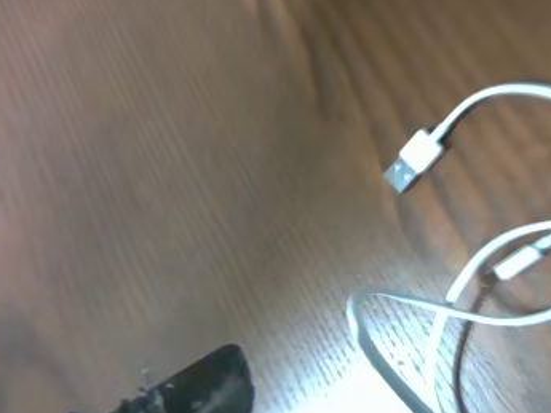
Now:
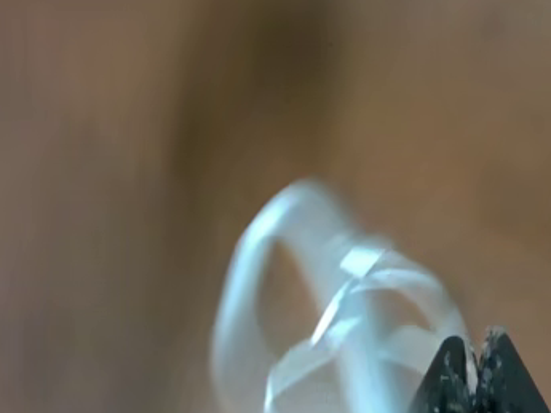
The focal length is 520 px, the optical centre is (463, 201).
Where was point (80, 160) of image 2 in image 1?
[169, 8]
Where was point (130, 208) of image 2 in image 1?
[217, 92]
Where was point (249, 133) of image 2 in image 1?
[399, 16]
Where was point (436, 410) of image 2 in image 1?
on the gripper
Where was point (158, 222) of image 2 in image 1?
[249, 123]
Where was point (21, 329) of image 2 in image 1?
[71, 220]
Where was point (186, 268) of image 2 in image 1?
[272, 201]
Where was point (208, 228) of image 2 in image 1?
[312, 151]
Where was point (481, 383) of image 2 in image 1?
on the gripper
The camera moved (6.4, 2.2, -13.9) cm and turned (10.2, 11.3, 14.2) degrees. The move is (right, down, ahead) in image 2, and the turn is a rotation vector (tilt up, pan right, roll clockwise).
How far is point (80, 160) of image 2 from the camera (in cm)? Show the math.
Match in image 1: (169, 8)
Lens distortion: small
Without the rotation = (169, 8) rotated by (-10.2, -11.3, -14.2) degrees = (-2, 185)
Disparity in x = -2 - 80 = -82 px
Pixels from centre = -2 - 463 = -465 px
Depth = (focal length × move right - pixels from centre × move ahead) / disparity = (520 × 6.4 - (-465) × (-13.9)) / (-82) = (3328 - 6463.5) / (-82) = -3135.5 / (-82) = 38.2 cm
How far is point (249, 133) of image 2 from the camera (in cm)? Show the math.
Match in image 1: (399, 16)
Lens distortion: small
Without the rotation = (399, 16) rotated by (-10.2, -11.3, -14.2) degrees = (264, 142)
Disparity in x = 264 - 249 = 15 px
Pixels from centre = 264 - 463 = -199 px
Depth = (focal length × move right - pixels from centre × move ahead) / disparity = (520 × 6.4 - (-199) × (-13.9)) / 15 = (3328 - 2766.1) / 15 = 561.9 / 15 = 37.5 cm
